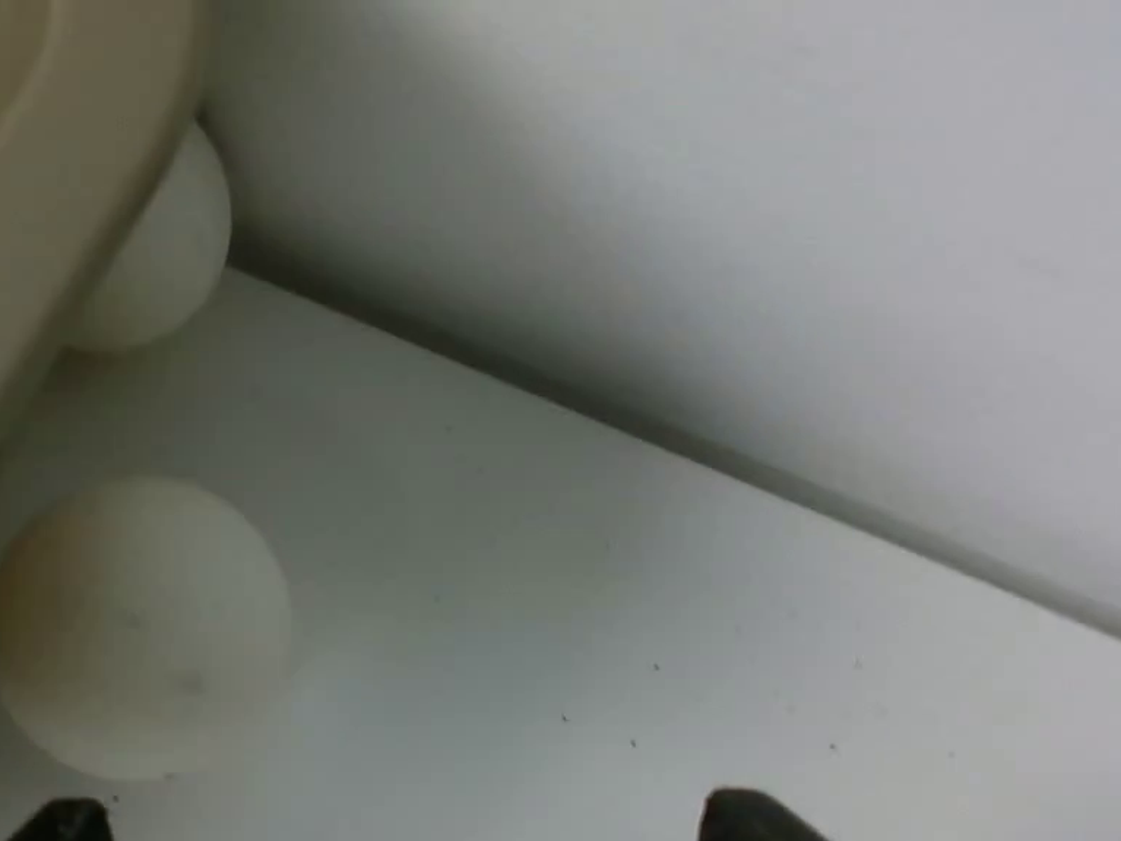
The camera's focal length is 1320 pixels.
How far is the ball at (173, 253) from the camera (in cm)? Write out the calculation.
Actual size ≈ 3.1 cm
Endpoints: (116, 352), (223, 170)
Size in the image = √((223 − 116)² + (352 − 170)²) = 211 px
Distance = focal length × actual size / size in the image = 1320 × 3.1 / 211 = 19.4 cm
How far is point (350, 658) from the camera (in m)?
0.200
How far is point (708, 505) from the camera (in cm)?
21.1
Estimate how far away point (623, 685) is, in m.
0.200
